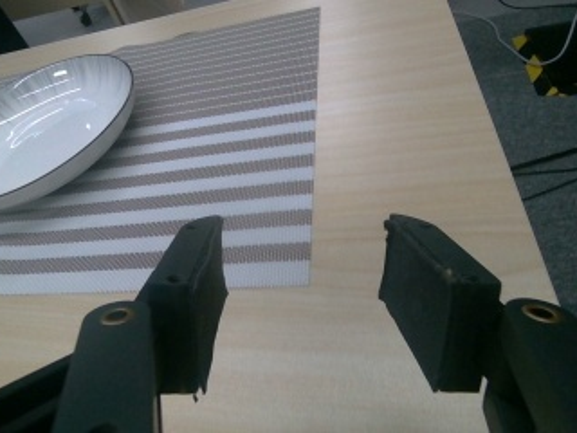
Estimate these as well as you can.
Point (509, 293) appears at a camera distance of 17.8cm.
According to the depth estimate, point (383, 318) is 18.3cm from the camera.
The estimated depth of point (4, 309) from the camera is 23.4cm.
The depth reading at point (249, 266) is 21.6cm.
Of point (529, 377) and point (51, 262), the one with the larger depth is point (51, 262).
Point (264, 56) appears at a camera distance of 35.0cm.
